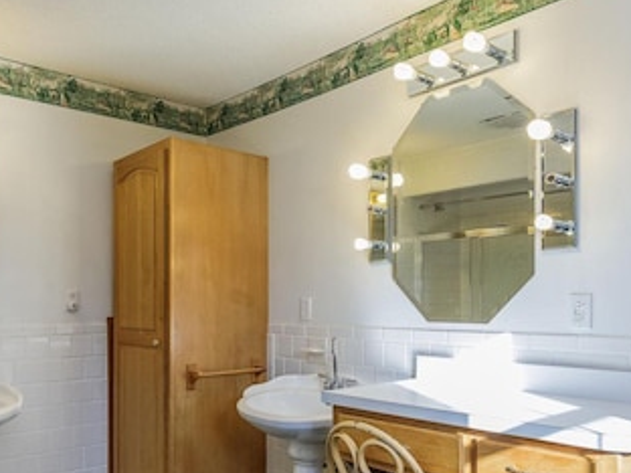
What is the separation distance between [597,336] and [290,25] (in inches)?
67.6

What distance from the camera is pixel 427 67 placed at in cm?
256

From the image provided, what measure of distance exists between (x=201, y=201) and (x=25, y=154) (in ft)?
2.99

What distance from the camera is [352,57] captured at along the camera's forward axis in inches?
113

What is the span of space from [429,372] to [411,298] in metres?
0.33

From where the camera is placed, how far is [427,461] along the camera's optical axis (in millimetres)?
1771

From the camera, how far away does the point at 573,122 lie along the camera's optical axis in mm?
2118

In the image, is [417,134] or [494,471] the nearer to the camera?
[494,471]

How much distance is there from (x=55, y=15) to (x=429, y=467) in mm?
2244

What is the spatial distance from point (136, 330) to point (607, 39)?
2275 millimetres

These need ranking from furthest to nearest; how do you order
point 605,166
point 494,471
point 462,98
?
point 462,98 → point 605,166 → point 494,471

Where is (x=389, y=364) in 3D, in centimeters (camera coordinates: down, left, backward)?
(56, -31, -257)

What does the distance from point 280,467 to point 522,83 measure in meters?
2.04

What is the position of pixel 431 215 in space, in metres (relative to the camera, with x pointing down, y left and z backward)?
(-0.07, -0.47, -2.53)

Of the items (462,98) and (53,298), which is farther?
(53,298)

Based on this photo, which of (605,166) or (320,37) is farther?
(320,37)

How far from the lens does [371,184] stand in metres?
2.74

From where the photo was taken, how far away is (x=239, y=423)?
294cm

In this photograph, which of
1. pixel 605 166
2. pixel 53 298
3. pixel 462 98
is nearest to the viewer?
pixel 605 166

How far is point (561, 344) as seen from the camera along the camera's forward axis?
2.06 m

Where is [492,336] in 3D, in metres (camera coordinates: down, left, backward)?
(0.38, -0.65, -2.25)

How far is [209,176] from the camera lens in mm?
2954

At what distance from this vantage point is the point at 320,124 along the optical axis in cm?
300
